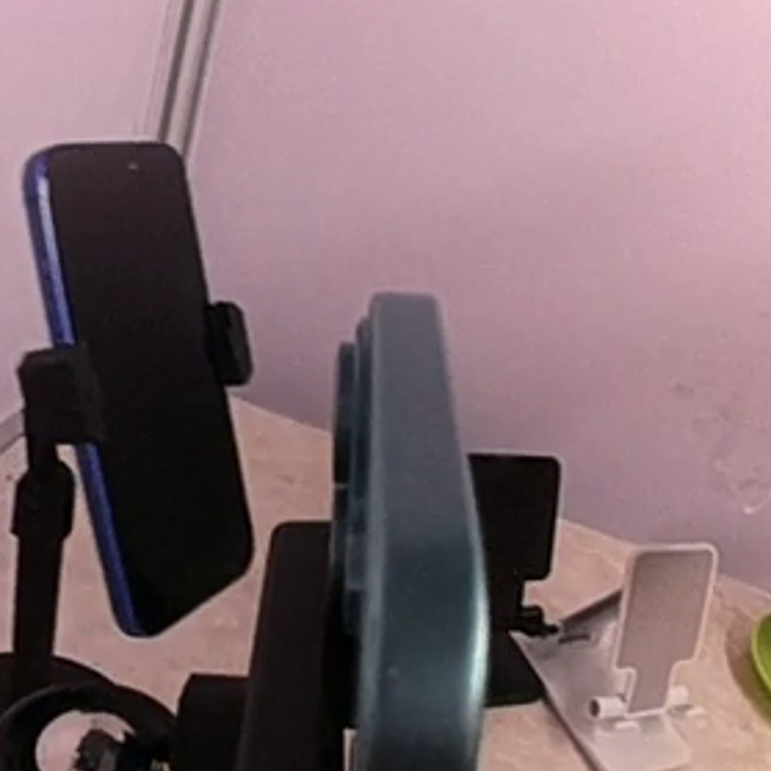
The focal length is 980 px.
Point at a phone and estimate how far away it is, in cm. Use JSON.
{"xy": [109, 203], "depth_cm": 27.0}
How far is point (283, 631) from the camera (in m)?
0.109
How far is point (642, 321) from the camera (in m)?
0.703
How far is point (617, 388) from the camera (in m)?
0.734
